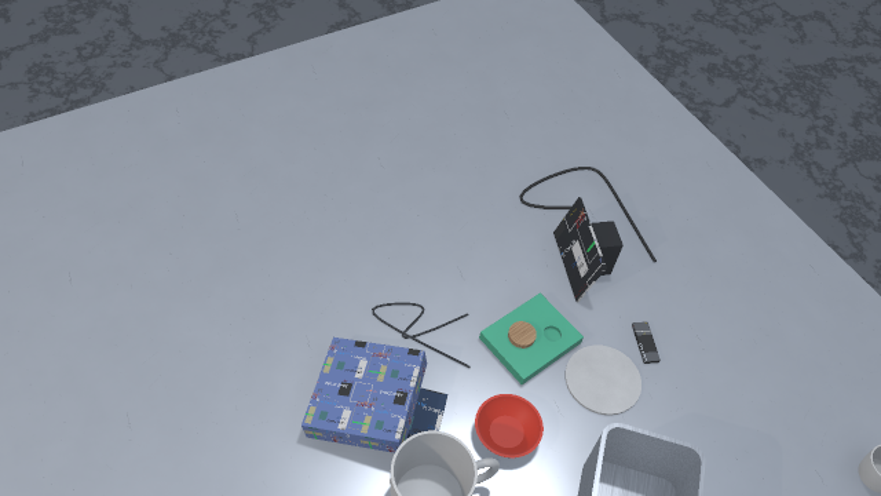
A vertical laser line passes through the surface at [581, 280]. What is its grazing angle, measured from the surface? 15 deg.
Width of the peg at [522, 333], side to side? 36mm.
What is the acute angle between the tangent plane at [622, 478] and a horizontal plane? 0 deg.
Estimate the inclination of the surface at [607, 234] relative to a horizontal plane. 0 deg.
